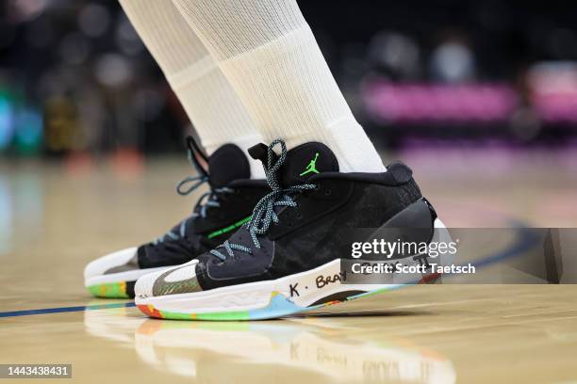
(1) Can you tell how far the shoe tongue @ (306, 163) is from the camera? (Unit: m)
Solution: About 1.482 m
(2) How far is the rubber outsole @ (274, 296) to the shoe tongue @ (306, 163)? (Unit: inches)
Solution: About 5.5 in
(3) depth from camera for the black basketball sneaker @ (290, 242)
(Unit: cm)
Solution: About 147.4 cm
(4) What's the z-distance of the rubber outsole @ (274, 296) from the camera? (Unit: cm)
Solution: About 144.8 cm
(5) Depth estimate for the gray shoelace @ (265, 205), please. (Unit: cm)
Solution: About 150.6 cm
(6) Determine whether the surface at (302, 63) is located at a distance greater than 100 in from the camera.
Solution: Nope
